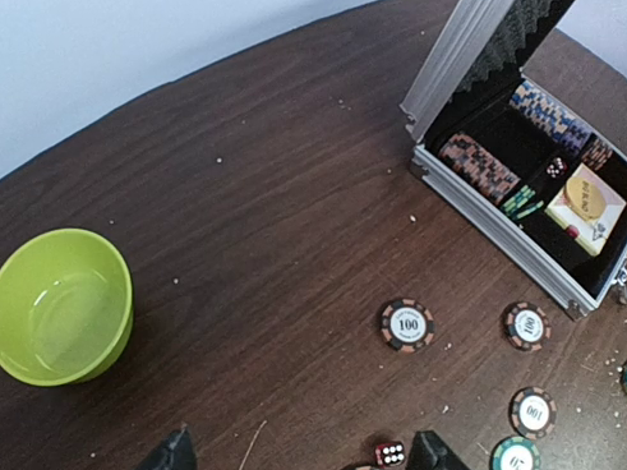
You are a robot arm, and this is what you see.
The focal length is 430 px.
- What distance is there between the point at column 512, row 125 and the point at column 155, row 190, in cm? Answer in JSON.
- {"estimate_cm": 36.3}
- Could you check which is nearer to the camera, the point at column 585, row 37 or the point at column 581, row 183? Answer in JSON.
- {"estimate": "point at column 581, row 183"}
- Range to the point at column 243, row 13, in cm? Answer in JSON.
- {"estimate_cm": 44.9}
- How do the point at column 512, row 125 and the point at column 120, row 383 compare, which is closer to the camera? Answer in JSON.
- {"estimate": "point at column 120, row 383"}
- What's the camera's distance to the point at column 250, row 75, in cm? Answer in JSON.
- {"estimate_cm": 44.8}
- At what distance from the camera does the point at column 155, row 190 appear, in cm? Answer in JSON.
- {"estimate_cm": 35.9}
